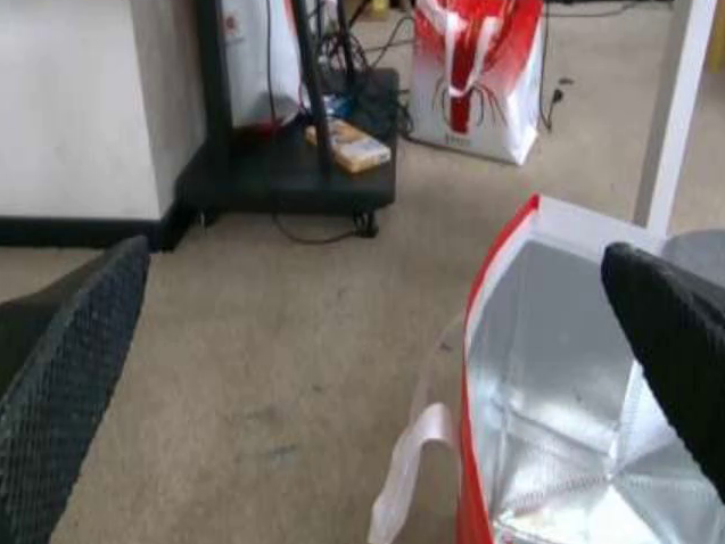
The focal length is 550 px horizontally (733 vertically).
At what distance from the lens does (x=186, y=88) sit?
105.4 cm

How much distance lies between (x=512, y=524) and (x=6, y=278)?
2.896ft

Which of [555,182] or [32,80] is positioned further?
[555,182]

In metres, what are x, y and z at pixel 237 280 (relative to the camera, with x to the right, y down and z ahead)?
(-0.215, 0.012, 0.927)

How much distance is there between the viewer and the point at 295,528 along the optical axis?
58.6cm

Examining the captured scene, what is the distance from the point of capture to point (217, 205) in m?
1.022

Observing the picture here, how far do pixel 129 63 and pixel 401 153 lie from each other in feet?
2.162

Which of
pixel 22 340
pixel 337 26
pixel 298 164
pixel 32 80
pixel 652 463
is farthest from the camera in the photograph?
pixel 337 26

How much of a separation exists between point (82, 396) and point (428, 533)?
0.543m

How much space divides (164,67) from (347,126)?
1.241 feet

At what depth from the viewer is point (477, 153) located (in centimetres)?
129.4

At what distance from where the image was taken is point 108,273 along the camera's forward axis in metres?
0.093

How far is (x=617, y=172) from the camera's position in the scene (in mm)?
1251

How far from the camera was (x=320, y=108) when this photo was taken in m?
1.004

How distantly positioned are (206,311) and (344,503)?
37.4 centimetres

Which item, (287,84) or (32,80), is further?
(287,84)

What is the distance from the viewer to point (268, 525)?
0.588 metres

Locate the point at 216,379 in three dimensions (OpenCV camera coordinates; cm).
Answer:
(-20.3, 11.1, 75.5)

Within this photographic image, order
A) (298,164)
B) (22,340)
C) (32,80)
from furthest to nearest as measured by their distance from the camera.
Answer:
(298,164)
(32,80)
(22,340)

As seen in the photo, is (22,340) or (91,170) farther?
(91,170)

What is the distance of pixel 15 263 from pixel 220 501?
636mm

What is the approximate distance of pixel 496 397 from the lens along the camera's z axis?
1.715 feet

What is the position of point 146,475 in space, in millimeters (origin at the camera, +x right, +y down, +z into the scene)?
(-254, 178, 636)
